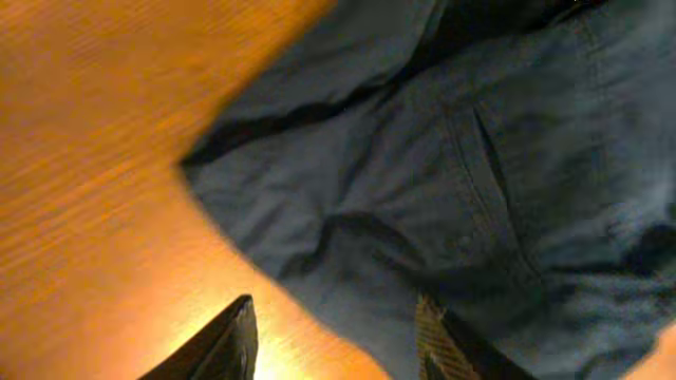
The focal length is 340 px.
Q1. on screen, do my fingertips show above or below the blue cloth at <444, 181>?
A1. below

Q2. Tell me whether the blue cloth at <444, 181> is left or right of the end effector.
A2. right

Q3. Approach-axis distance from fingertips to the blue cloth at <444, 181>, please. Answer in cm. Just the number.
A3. 13.4

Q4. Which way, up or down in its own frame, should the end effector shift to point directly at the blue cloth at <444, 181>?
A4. down

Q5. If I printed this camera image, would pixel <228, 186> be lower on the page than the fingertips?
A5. no

